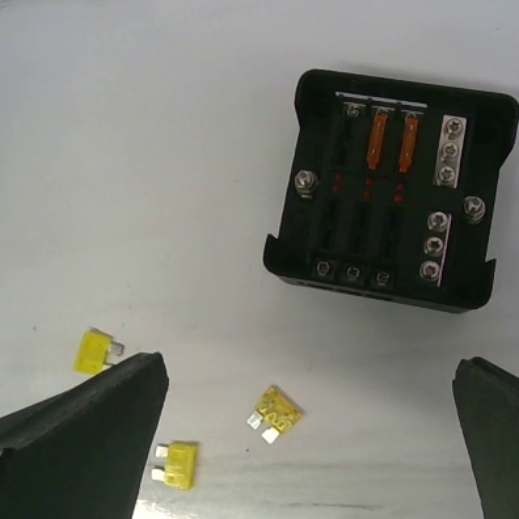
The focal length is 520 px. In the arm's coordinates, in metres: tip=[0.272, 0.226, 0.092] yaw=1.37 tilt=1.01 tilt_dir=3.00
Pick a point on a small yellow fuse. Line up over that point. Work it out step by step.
Small yellow fuse: at (98, 350)
Going straight down, the gripper lands at: (326, 368)
Error right in the image ≈ -0.106 m
Error up in the image ≈ 0.009 m
Image right, in the arm's axes = (cos(yaw), sin(yaw)) = (cos(1.37), sin(1.37)) = (0.199, 0.980)
Image up, in the arm's axes = (-sin(yaw), cos(yaw)) = (-0.980, 0.199)
Move = error right × image right + error up × image up = -0.106 × (0.199, 0.980) + 0.009 × (-0.980, 0.199) = (-0.030, -0.102) m
Target = tip + move = (0.272, 0.226) + (-0.030, -0.102) = (0.242, 0.124) m
Distance to move = √((-0.030)² + (-0.102)²) = 0.106 m
Lined up before moving (within 0.02 m)? 0.106 ≥ 0.02, so no
